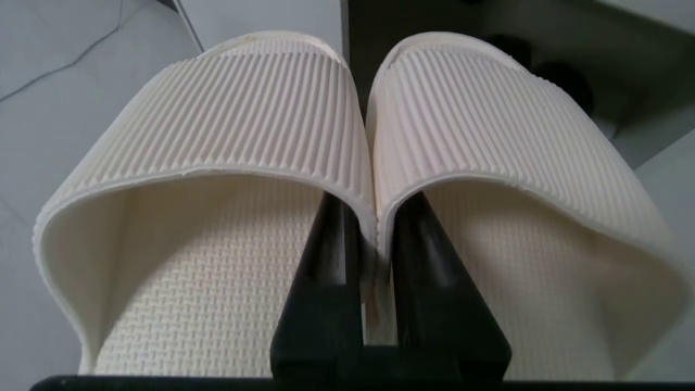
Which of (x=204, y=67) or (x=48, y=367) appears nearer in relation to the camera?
(x=204, y=67)

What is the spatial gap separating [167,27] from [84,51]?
0.279 metres

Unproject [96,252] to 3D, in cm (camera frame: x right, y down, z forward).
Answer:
(-8.3, 1.9, 11.8)

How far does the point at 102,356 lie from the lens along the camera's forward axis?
112 mm

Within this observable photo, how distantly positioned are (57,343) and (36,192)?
1.369ft

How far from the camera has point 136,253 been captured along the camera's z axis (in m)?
0.124

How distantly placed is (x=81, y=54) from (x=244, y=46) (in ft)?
4.372

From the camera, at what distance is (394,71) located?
0.151m

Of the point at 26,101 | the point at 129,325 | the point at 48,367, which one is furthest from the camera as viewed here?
the point at 26,101

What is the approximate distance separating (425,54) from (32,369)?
3.359 ft

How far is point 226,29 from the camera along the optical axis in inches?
18.62

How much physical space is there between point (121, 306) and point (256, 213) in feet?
0.181

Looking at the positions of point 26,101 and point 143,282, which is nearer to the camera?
point 143,282

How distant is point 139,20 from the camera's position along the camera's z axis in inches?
47.68

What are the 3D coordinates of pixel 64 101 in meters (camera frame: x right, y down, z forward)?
(-0.851, -0.281, 1.081)

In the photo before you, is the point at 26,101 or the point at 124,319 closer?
the point at 124,319

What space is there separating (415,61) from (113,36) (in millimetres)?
1392

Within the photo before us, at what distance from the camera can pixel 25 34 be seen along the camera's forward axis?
1217mm

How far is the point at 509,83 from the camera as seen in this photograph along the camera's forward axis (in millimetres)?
133

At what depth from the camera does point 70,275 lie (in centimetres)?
11.0

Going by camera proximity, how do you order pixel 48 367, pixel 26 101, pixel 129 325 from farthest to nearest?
pixel 26 101 > pixel 48 367 > pixel 129 325

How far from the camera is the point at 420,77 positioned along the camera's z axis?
0.458ft

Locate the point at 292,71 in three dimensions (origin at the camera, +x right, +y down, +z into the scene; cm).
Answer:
(-2.1, -4.8, 14.0)
